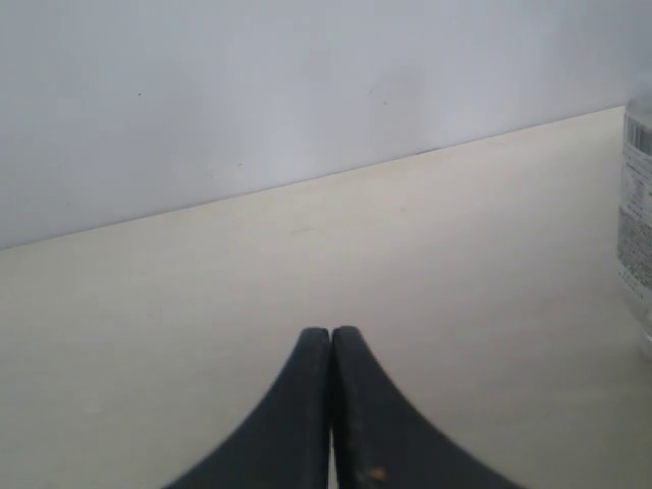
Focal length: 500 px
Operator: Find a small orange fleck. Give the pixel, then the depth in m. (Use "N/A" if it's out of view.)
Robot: column 375, row 473, 0.06m
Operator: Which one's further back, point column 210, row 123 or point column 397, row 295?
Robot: point column 210, row 123
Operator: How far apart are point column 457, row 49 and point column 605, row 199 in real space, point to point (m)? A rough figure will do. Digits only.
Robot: 0.26
